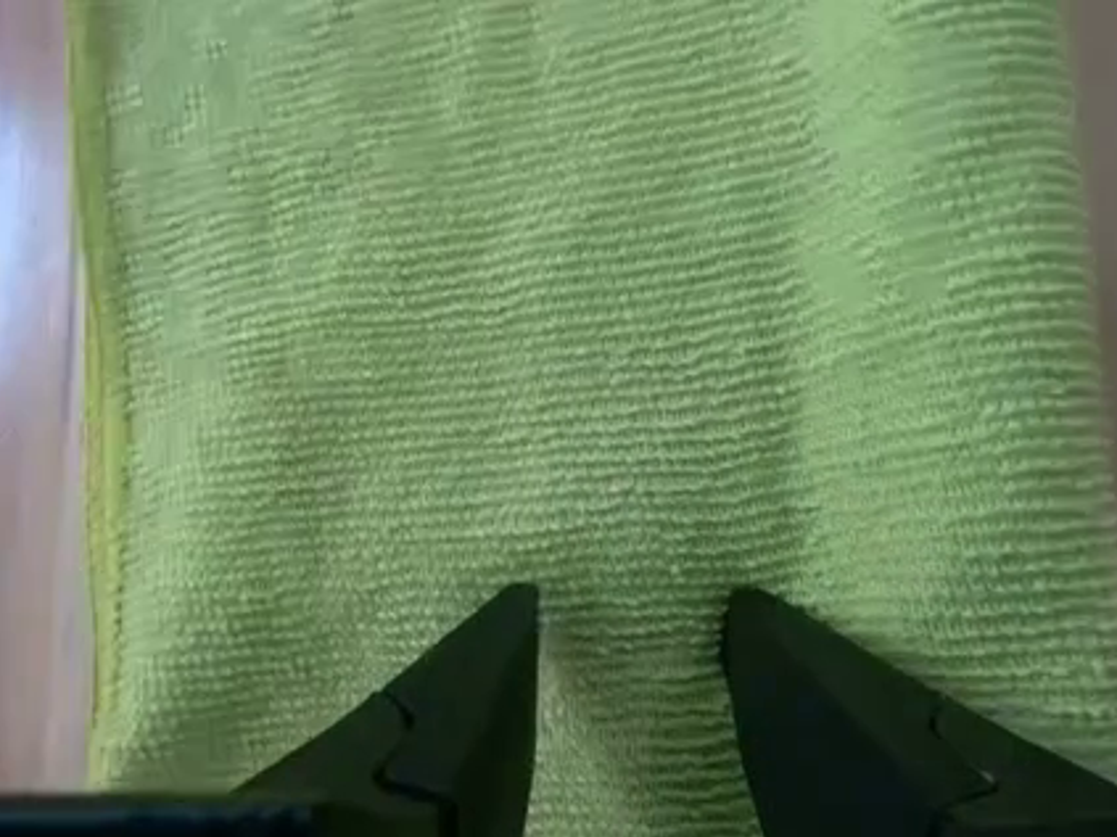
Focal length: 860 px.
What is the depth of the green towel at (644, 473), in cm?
11.1
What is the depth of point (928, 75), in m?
0.09
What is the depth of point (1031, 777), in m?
0.06
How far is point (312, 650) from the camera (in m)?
0.11
